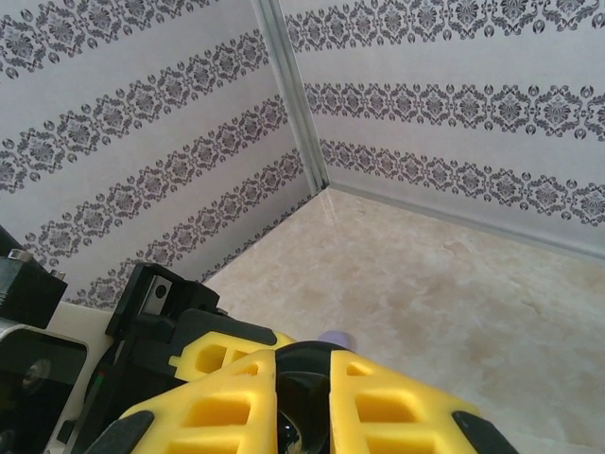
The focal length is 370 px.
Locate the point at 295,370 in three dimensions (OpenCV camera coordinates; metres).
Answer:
(-0.002, 0.030, 0.081)

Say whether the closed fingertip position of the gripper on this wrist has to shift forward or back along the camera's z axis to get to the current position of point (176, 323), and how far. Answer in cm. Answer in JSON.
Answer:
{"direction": "forward", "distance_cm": 5.2}

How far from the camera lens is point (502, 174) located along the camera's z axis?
59.3 cm

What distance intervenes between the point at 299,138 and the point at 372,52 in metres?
0.292

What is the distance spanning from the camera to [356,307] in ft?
1.926

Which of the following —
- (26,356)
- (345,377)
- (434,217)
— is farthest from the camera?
(434,217)

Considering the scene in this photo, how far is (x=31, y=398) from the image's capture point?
0.127 meters

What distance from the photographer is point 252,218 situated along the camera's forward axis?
0.873 m

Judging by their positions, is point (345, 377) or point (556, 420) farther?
point (556, 420)

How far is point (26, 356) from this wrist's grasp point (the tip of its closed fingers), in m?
0.095

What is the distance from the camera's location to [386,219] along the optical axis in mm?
743

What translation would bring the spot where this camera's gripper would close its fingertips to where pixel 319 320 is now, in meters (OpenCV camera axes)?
(0.025, 0.106, 0.497)

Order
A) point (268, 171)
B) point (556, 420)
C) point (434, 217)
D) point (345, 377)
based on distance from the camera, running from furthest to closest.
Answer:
point (268, 171)
point (434, 217)
point (556, 420)
point (345, 377)

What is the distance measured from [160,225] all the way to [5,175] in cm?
25.5

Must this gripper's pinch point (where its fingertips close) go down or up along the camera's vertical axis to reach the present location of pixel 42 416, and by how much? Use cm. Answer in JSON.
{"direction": "down", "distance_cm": 3.1}

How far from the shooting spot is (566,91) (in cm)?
46.5

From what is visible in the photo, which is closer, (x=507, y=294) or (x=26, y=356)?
(x=26, y=356)

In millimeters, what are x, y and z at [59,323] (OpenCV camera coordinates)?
(-93, 36, 141)

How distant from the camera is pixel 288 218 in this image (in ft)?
2.769

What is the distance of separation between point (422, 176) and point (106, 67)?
583mm

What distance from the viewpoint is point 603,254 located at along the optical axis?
0.544 m

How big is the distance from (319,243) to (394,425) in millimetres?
684

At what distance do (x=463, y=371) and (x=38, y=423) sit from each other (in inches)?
17.87

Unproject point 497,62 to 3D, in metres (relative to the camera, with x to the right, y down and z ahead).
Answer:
(0.267, -0.230, 0.504)

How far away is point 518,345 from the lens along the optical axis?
464mm

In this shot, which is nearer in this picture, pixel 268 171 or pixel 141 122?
pixel 141 122

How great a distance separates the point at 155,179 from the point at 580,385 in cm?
70.6
